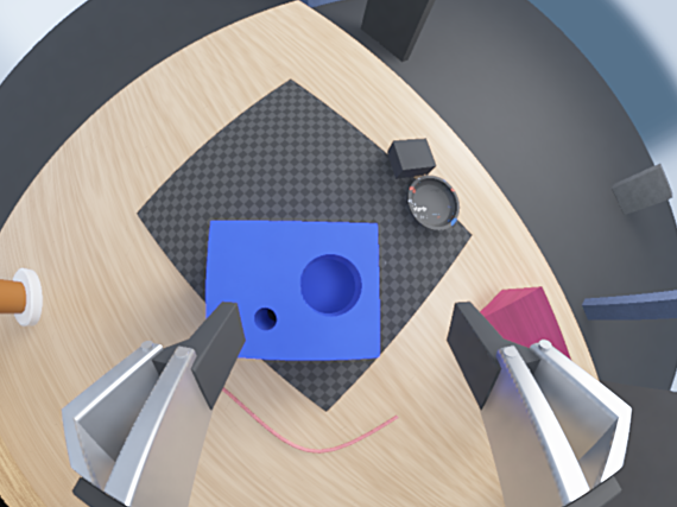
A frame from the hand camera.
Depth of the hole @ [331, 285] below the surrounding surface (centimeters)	3.2
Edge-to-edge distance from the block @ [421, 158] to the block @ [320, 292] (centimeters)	8.5
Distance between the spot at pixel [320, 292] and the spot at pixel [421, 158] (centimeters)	18.6
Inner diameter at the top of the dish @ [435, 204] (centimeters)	6.0
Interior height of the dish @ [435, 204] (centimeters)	0.9
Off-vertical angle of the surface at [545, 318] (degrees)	46
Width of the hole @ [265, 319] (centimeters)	1.9
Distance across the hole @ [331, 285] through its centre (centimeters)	4.9
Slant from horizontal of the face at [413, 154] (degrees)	0
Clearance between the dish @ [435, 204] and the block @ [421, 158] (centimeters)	0.5
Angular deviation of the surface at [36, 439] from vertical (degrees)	90
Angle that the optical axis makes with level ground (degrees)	80
